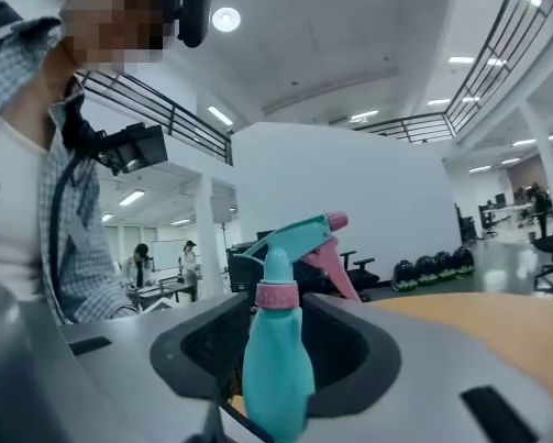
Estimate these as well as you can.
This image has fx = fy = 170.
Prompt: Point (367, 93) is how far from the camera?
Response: 425.0 cm

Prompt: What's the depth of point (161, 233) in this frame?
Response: 599.1 cm

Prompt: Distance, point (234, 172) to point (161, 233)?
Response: 493.7 cm

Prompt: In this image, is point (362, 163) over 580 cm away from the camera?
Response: nope

